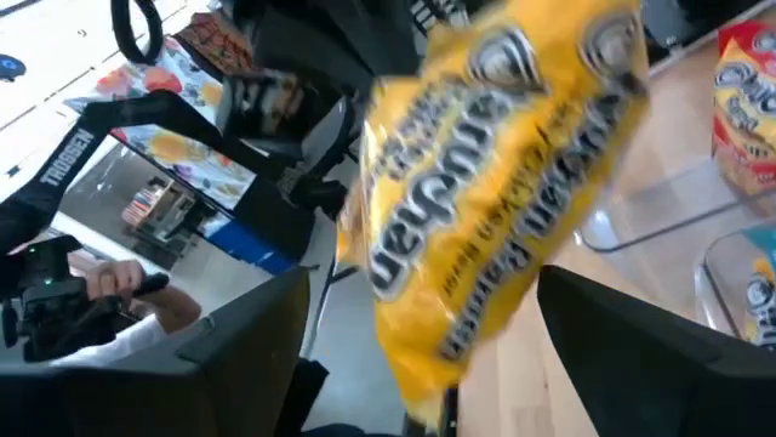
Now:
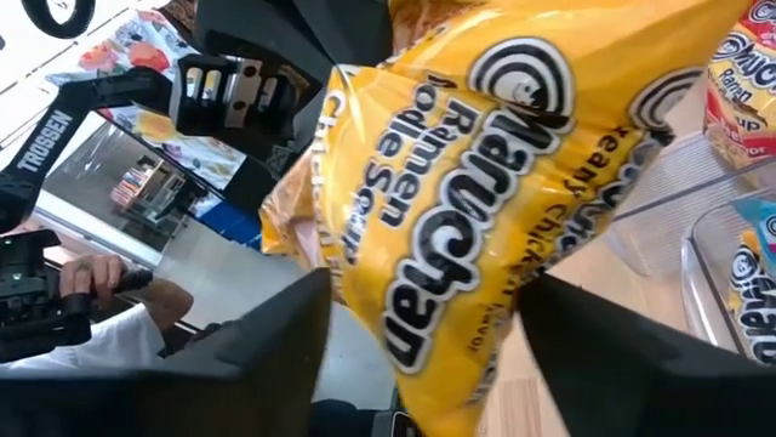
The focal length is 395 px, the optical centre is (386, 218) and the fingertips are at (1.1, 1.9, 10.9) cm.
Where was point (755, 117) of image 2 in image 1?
[763, 144]
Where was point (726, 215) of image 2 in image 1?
[739, 243]
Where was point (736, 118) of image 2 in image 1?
[744, 145]
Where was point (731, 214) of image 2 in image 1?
[744, 242]
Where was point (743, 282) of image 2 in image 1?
[759, 310]
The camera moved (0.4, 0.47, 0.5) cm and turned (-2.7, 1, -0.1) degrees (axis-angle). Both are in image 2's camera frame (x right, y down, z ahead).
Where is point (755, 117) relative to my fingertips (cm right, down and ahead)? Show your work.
In image 1: (763, 144)
Lens distortion: small
With the camera's turn undone = (763, 144) rotated by (2.7, -1, 0.1) degrees = (754, 127)
Parallax in y = 127 − 117 = 10 px
Pixels from centre = 127 − 218 = -91 px
Depth = (focal length × move down − pixels from centre × move ahead) / parallax = (395 × 0.47 − (-91) × 0.5) / 10 = (185.65 − (-45.5)) / 10 = 231.15 / 10 = 23.1 cm
Right of the camera ≈ 21.9 cm
Down from the camera ≈ -6.0 cm
Offset = (right, down, depth) − fingertips = (21.9, -6.0, 23.1) − (1.1, 1.9, 10.9) = (20.8, -7.9, 12.2) cm
Between the fingers? no
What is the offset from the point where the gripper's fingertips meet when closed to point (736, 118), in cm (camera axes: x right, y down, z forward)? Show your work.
In image 1: (744, 145)
Lens distortion: small
With the camera's turn undone = (744, 145) rotated by (2.7, -1, 0.1) degrees = (735, 127)
Parallax in y = 127 − 118 = 9 px, too small to triangulate
Depth ≈ 24.9 cm
Right of the camera ≈ 22.4 cm
Down from the camera ≈ -6.4 cm
Offset = (right, down, depth) − fingertips = (22.4, -6.4, 24.9) − (1.1, 1.9, 10.9) = (21.3, -8.3, 14.0) cm
Between the fingers? no
